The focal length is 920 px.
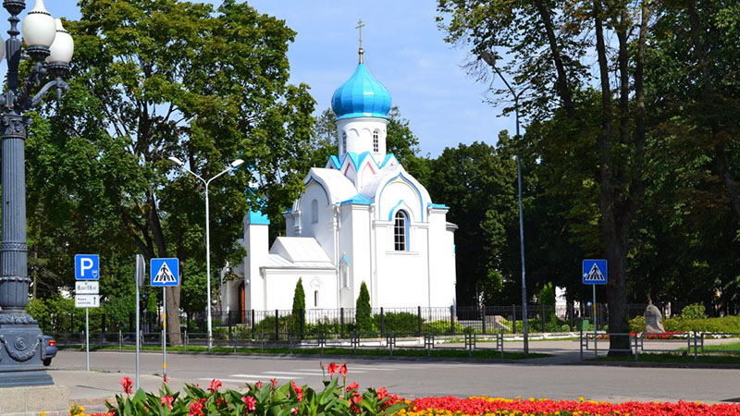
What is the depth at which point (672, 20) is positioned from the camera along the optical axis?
26031 mm

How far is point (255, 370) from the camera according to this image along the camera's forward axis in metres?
25.2

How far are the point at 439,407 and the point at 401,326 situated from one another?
35.9 metres

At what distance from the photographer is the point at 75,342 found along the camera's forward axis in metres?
47.9

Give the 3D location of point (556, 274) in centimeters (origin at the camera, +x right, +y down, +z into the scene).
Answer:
(1210, 429, 5947)

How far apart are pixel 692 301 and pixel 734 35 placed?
78.3 feet

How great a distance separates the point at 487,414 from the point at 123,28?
28.3 metres

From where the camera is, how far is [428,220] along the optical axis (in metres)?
57.1

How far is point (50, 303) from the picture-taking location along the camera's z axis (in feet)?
179

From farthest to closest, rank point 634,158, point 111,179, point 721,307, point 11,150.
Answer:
point 721,307, point 111,179, point 634,158, point 11,150

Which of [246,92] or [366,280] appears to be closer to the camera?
[246,92]

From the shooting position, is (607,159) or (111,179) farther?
(111,179)

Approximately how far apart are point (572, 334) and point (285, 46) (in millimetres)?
20637

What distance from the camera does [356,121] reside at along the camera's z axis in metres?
57.9

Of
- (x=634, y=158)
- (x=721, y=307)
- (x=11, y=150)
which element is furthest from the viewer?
(x=721, y=307)

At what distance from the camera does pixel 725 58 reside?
98.6 feet

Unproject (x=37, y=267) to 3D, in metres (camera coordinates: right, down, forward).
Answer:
(-21.66, 3.89, 59.66)

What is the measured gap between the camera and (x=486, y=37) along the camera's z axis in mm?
26500

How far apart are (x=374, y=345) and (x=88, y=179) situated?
40.4 feet

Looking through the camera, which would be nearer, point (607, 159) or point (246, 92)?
point (607, 159)

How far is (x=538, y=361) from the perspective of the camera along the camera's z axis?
2547 cm

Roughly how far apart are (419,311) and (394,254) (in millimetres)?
14716

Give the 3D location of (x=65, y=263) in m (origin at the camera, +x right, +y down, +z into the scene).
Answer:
(-18.27, 3.35, 54.91)
